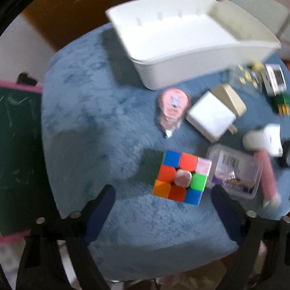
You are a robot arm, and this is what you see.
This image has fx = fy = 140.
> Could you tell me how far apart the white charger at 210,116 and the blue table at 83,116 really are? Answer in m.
Around 0.219 m, point to point.
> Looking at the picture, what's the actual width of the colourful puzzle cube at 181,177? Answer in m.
That'd be about 0.055 m.
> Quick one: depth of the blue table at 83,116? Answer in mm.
It's 221 mm away.
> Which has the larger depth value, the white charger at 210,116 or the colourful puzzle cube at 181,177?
The white charger is more distant.
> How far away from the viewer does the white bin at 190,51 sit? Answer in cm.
That's 13.7 cm.
